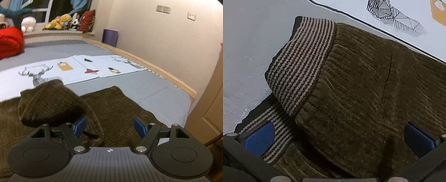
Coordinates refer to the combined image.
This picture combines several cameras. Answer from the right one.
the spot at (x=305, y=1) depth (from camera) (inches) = 11.7
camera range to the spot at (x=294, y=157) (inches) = 6.8
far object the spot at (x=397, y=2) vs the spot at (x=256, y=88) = spot at (x=397, y=2)
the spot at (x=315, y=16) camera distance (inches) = 11.3
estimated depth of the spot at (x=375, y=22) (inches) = 12.4
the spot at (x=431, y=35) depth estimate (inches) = 13.6
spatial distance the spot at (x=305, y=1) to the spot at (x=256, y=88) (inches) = 6.7
